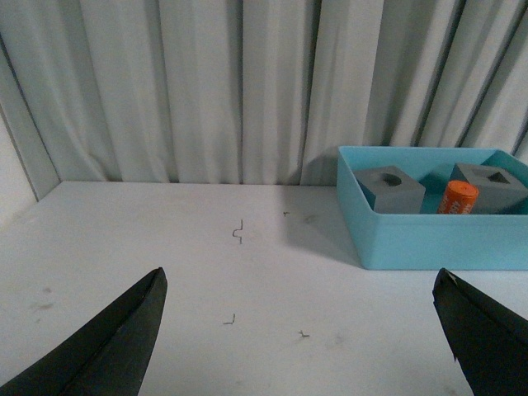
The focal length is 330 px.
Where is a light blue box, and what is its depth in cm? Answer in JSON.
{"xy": [384, 247], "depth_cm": 45.5}
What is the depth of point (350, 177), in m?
0.53
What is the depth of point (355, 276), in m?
0.47
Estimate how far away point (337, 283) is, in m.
0.46
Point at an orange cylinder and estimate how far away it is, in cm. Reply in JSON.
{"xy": [460, 194], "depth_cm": 48.8}
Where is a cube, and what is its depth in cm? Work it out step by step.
Pixel: (391, 191)
Endpoints: (362, 189), (425, 189)
Size in the image = 425 - 362 = 63 px
Real size ≈ 9.6 cm
Distance from the camera = focal length · real size / size in the image = 330 · 9.6 / 63 = 50.3 cm
